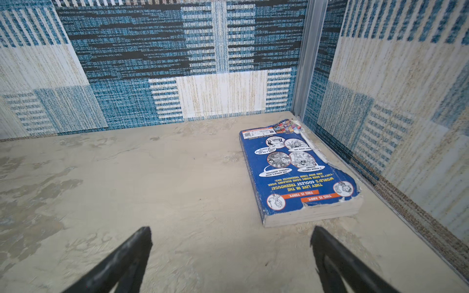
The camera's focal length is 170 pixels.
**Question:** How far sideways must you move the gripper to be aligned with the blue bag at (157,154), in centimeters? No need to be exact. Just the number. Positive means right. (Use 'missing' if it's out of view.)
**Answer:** missing

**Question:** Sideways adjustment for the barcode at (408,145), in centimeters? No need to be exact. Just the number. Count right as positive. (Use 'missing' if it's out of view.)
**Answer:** missing

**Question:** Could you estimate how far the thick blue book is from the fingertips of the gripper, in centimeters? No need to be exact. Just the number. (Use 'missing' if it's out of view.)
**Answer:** 18

